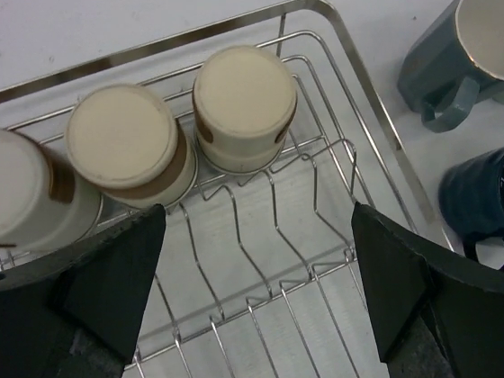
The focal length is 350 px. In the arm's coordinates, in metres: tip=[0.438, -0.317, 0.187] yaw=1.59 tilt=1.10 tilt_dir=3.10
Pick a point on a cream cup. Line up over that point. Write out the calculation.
Cream cup: at (128, 146)
Spot straight below the gripper: (240, 245)
Error right in the image ~ -0.070 m
Error up in the image ~ 0.050 m
Image right, in the arm's axes = (cos(yaw), sin(yaw)) = (cos(1.59), sin(1.59)) = (-0.019, 1.000)
Image up, in the arm's axes = (-sin(yaw), cos(yaw)) = (-1.000, -0.019)
Move = error right * image right + error up * image up = -0.070 * (-0.019, 1.000) + 0.050 * (-1.000, -0.019) = (-0.049, -0.071) m
New position = tip + move = (0.438, -0.317) + (-0.049, -0.071) = (0.389, -0.388) m
Length of the move = sqrt((-0.049)**2 + (-0.071)**2) = 0.086 m
Lined up to begin with (within 0.02 m)? 0.086 >= 0.02, so no
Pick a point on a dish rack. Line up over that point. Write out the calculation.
Dish rack: at (257, 244)
Spot straight below the gripper: (240, 245)
Error right in the image ~ 0.015 m
Error up in the image ~ 0.001 m
Image right, in the arm's axes = (cos(yaw), sin(yaw)) = (cos(1.59), sin(1.59)) = (-0.019, 1.000)
Image up, in the arm's axes = (-sin(yaw), cos(yaw)) = (-1.000, -0.019)
Move = error right * image right + error up * image up = 0.015 * (-0.019, 1.000) + 0.001 * (-1.000, -0.019) = (-0.001, 0.015) m
New position = tip + move = (0.438, -0.317) + (-0.001, 0.015) = (0.437, -0.302) m
Length of the move = sqrt((-0.001)**2 + 0.015**2) = 0.015 m
Lined up to begin with (within 0.02 m)? 0.015 < 0.02, so yes
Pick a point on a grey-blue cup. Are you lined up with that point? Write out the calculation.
Grey-blue cup: at (491, 41)
Spot straight below the gripper: (240, 245)
Error right in the image ~ 0.191 m
Error up in the image ~ 0.155 m
Image right, in the arm's axes = (cos(yaw), sin(yaw)) = (cos(1.59), sin(1.59)) = (-0.019, 1.000)
Image up, in the arm's axes = (-sin(yaw), cos(yaw)) = (-1.000, -0.019)
Move = error right * image right + error up * image up = 0.191 * (-0.019, 1.000) + 0.155 * (-1.000, -0.019) = (-0.159, 0.188) m
New position = tip + move = (0.438, -0.317) + (-0.159, 0.188) = (0.279, -0.129) m
Length of the move = sqrt((-0.159)**2 + 0.188**2) = 0.246 m
Lined up (within 0.02 m)? 0.246 >= 0.02, so no
